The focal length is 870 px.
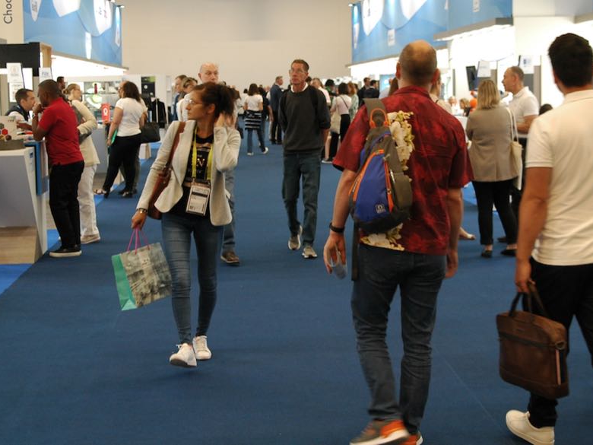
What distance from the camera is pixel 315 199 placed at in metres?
6.94

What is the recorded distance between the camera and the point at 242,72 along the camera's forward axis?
36.6 metres

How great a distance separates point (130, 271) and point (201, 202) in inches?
18.2

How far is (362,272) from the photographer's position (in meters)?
2.88

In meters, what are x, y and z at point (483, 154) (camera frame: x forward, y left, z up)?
(6.49, -1.40, 0.51)

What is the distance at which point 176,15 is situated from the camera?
36.3 m

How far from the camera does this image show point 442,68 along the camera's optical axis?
1867 cm

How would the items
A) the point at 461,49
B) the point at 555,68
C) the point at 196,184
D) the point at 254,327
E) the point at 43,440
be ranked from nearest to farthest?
the point at 555,68, the point at 43,440, the point at 196,184, the point at 254,327, the point at 461,49

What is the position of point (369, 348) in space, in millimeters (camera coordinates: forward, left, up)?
(2911, -245, -419)

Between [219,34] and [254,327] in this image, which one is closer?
[254,327]

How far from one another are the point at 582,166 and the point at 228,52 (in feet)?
114

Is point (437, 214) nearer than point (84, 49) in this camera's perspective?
Yes

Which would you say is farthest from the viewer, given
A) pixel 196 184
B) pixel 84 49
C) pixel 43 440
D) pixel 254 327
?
pixel 84 49

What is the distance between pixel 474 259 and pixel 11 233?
12.1 ft

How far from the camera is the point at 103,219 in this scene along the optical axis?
30.8ft

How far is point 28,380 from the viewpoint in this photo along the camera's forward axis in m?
4.06

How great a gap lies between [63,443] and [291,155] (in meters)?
3.94

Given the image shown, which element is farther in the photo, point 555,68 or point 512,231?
point 512,231

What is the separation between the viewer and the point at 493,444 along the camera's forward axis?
10.3 feet

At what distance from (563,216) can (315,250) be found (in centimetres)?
466

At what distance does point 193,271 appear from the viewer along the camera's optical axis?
6.56 metres

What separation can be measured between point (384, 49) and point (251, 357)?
23.5 meters

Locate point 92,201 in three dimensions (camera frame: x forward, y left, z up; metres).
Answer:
(7.87, 1.82, 0.18)
